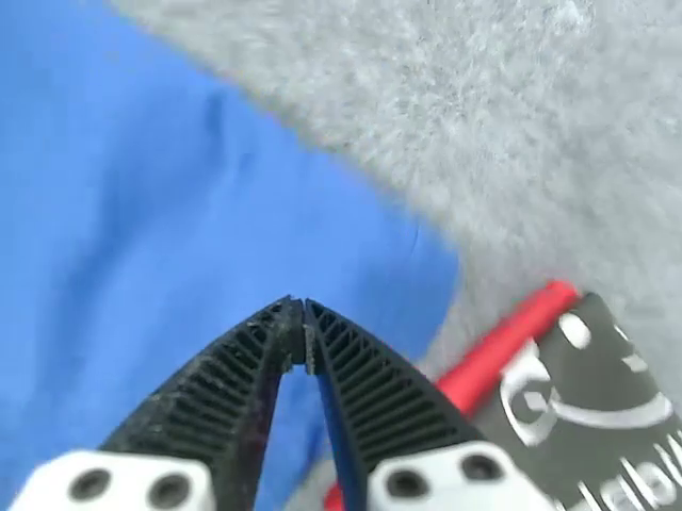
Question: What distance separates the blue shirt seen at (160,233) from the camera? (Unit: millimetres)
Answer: 190 millimetres

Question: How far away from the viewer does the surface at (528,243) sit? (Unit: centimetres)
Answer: 21.9 centimetres

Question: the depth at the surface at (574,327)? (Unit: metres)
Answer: 0.207 metres

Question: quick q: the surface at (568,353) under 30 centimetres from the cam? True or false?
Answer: true

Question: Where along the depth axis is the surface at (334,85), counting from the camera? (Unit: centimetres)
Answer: 19.4 centimetres

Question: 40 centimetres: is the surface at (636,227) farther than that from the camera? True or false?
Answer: false

